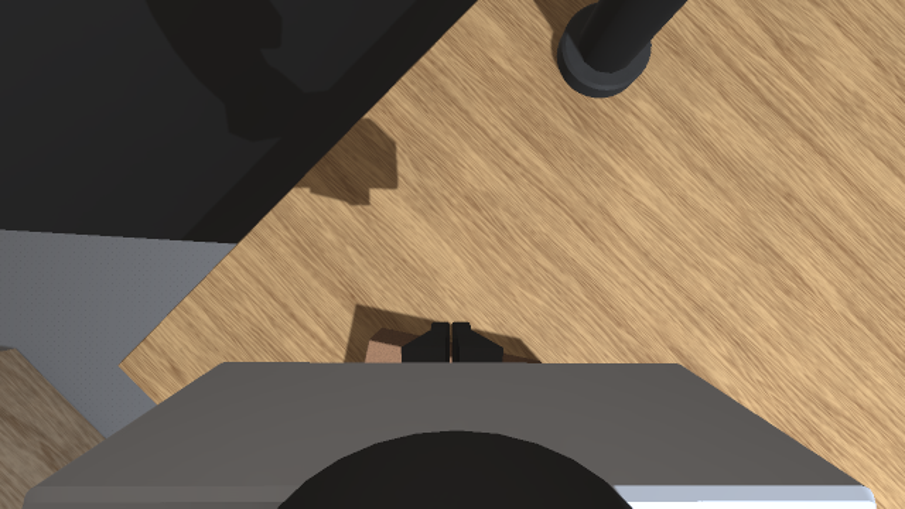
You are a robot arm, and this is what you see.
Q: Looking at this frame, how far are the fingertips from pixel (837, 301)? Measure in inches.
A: Roughly 17.5 inches
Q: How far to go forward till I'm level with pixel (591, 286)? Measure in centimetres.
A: Roughly 18.8 centimetres
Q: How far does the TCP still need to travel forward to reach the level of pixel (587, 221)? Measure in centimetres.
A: Roughly 19.7 centimetres
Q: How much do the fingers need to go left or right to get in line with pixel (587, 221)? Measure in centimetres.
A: Right by 14.5 centimetres
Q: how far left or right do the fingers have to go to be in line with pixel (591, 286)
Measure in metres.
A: Right by 0.149 metres
